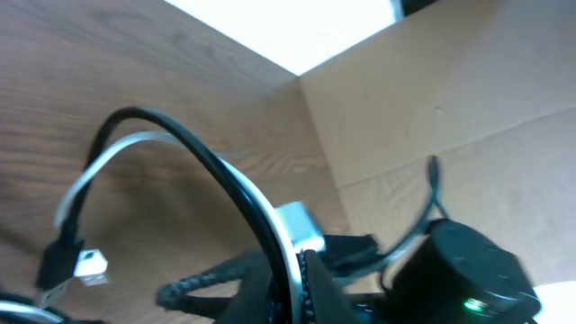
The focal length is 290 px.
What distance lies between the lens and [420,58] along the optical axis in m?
0.852

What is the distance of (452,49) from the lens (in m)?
0.816

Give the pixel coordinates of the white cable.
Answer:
[85,175]

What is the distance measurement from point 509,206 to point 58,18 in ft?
3.261

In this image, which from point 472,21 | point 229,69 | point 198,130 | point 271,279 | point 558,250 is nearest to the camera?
point 271,279

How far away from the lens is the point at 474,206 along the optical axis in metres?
0.798

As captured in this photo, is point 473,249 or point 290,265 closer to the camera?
point 290,265

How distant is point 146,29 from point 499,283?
1.771ft

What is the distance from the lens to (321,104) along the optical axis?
988mm

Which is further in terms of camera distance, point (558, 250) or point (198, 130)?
point (558, 250)

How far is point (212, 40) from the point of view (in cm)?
62.7

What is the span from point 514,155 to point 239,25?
2.525 ft

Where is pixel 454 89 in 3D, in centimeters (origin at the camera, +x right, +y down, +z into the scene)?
(46.2, -20.5, 81.4)

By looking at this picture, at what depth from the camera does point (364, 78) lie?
0.925 meters

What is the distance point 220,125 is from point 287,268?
489mm

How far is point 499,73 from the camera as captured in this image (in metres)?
0.769

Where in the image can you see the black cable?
(194, 143)

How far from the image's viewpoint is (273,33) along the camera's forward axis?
756mm

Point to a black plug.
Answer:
[58,256]

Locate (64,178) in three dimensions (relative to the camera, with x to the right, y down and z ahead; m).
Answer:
(-0.226, 0.016, 0.290)

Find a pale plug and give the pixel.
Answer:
(90, 264)
